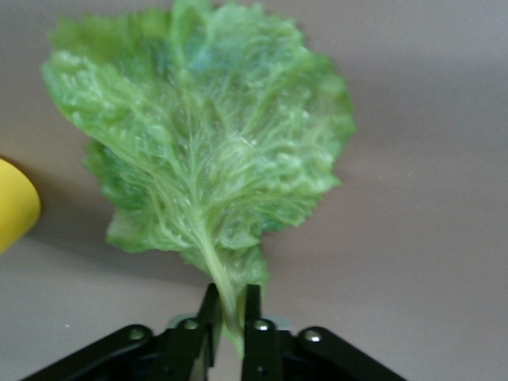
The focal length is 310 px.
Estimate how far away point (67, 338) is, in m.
0.217
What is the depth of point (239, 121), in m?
0.120
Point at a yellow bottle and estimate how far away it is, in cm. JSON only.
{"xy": [20, 202], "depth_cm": 14.3}
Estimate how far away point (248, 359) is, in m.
0.092
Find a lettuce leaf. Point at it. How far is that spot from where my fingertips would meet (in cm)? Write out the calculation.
Where the fingertips would meet: pixel (235, 303), depth ≈ 16.4 cm
Lettuce leaf: pixel (217, 122), depth ≈ 11.9 cm
Ahead = object depth − fingertip depth = 11.9 − 16.4 = -4.5 cm
Right of the fingertips ≈ -0.4 cm
Down from the fingertips ≈ -8.6 cm
Distance = √(ahead² + right² + down²) = √((-4.5)² + (-0.4)² + (-8.6)²) = 9.7 cm
